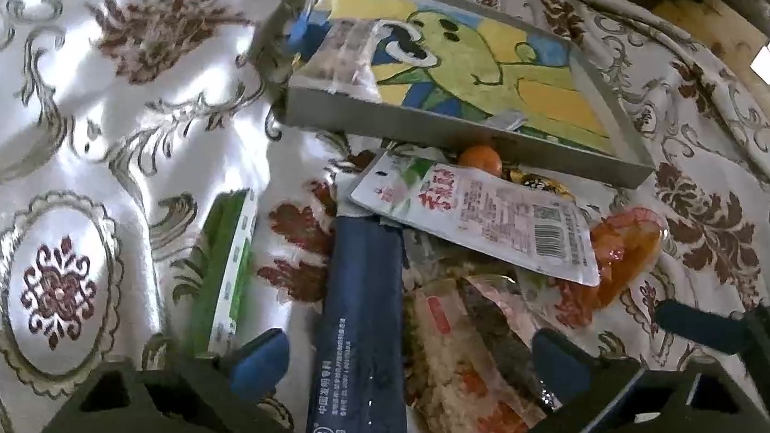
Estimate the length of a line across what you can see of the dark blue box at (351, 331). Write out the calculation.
Actual size: about 4.1 cm
Opposite edges: (316, 332), (402, 331)
Size in pixels = sqrt((402 - 316)^2 + (332 - 331)^2) = 86 px
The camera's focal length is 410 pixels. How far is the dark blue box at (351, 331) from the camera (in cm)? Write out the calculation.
Distance = focal length * actual size / size in pixels = 410 * 4.1 / 86 = 19.5 cm
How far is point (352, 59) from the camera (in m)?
0.275
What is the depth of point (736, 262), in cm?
35.0
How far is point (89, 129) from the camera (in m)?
0.165
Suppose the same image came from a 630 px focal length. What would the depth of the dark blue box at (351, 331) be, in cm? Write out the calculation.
Distance = focal length * actual size / size in pixels = 630 * 4.1 / 86 = 30.0 cm
